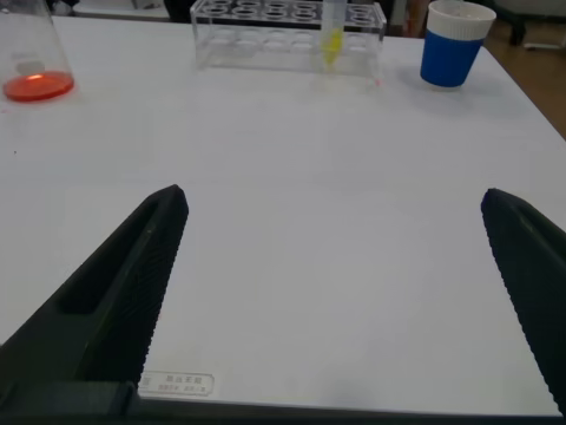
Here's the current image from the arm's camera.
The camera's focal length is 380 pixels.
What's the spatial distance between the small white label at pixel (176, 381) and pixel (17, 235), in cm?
Straight line: 18 cm.
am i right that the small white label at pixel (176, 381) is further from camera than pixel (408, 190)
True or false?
false
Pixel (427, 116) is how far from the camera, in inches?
It's roughly 17 in from the lens.
